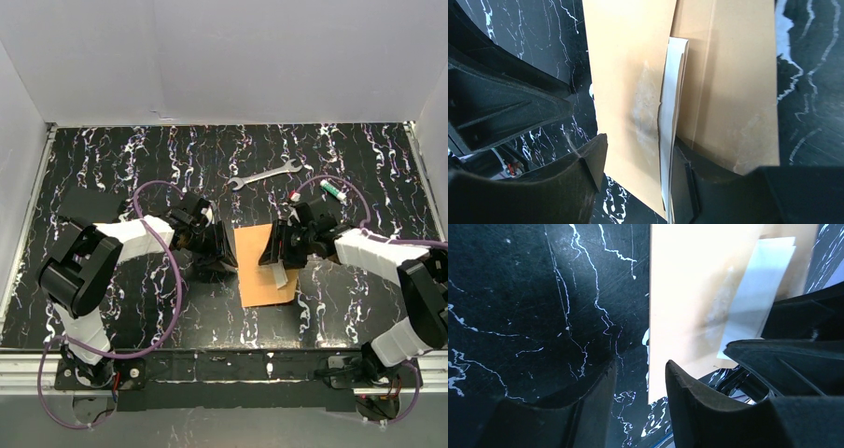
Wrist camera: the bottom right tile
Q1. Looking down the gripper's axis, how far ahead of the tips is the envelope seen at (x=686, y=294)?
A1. It's 0.043 m.

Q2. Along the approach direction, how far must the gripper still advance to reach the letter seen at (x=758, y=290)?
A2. Around 0.072 m forward.

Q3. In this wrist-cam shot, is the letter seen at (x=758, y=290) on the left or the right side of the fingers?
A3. Right!

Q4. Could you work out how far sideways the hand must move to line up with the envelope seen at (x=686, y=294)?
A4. Should be 0.037 m to the right.

